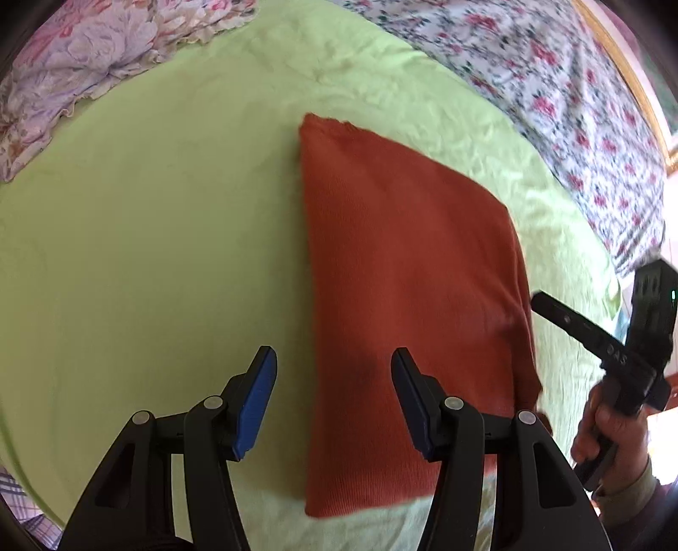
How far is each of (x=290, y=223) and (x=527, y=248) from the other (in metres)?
0.35

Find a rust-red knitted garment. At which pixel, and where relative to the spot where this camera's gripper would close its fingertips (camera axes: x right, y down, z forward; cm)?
(407, 288), offset (4.4, -3.2, 2.6)

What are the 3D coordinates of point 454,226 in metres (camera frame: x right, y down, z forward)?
(0.097, -0.047, 0.194)

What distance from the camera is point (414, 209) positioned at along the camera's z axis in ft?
0.60

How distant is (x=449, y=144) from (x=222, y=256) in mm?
321

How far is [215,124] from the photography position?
18.9 cm

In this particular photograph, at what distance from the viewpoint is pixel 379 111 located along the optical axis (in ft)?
0.89

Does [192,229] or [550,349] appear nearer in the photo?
[192,229]

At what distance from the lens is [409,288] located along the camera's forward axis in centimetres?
15.7

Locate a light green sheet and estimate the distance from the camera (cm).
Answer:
[148, 233], 14.7 cm

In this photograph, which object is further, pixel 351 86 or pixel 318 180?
pixel 351 86

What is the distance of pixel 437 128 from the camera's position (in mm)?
294

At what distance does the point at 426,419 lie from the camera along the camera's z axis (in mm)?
71

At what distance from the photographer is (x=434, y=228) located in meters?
0.18

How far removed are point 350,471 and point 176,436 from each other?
90 mm

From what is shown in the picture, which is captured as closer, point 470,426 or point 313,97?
point 470,426

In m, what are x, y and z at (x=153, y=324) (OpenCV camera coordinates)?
(-0.114, 0.025, 0.133)

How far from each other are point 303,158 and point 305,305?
0.358 ft

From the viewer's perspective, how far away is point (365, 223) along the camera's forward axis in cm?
15.7
